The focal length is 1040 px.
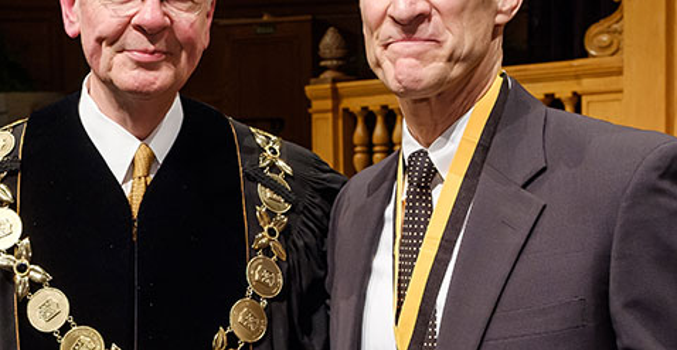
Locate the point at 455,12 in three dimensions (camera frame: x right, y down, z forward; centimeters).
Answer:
(18, -25, 163)

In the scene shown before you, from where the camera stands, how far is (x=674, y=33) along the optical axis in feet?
15.8

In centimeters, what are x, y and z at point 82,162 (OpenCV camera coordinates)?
(-51, -3, 205)

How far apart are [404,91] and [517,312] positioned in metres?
0.40

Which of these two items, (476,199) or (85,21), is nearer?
(476,199)

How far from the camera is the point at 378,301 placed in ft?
5.69

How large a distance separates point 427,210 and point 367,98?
456 cm

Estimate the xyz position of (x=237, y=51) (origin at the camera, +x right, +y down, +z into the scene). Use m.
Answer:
(-0.91, -1.10, 9.30)

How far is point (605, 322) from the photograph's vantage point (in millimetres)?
1479

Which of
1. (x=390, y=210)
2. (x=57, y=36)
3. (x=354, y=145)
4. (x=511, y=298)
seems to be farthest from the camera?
(x=57, y=36)

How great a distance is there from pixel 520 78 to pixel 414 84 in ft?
13.2

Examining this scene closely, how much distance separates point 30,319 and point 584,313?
1030mm

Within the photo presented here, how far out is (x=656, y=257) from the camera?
1.43 meters

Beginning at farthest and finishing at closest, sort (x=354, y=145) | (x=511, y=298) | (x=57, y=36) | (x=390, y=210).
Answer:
(x=57, y=36)
(x=354, y=145)
(x=390, y=210)
(x=511, y=298)

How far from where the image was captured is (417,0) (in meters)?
1.63

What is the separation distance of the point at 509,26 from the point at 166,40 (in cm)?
804

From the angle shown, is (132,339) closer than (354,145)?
Yes

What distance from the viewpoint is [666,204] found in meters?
1.45

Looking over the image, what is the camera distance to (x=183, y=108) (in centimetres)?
219

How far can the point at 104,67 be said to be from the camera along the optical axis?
6.28ft

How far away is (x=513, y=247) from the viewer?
151 centimetres

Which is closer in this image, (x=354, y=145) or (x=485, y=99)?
(x=485, y=99)

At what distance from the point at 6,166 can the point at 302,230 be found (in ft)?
2.00
